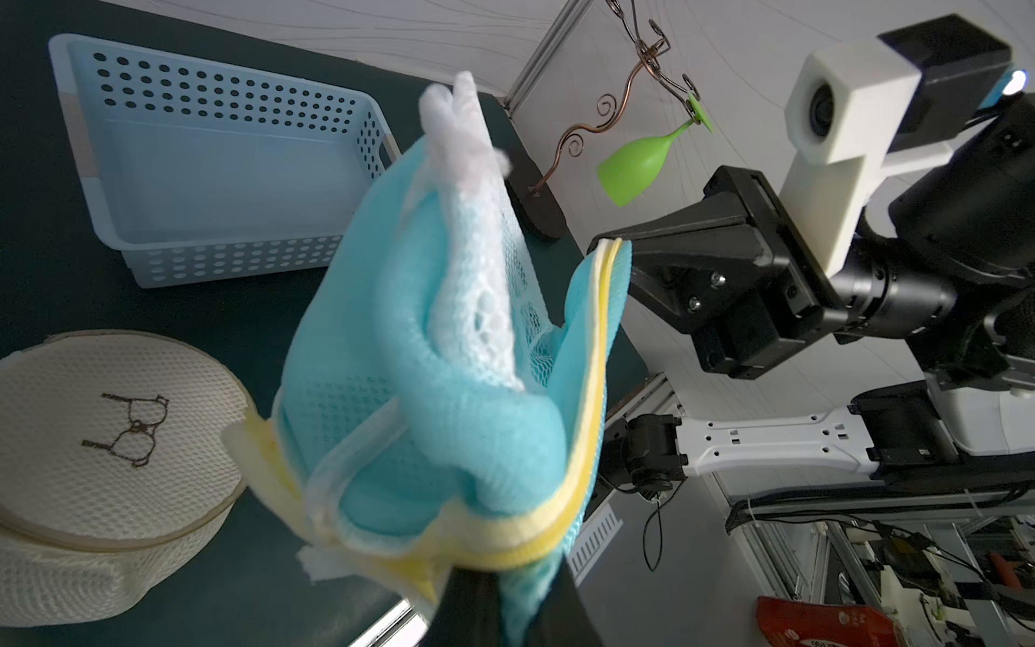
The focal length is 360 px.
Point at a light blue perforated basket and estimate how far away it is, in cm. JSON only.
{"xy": [228, 160], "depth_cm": 43.2}
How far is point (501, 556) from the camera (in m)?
0.065
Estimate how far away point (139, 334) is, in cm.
29.3
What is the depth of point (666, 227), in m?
0.167
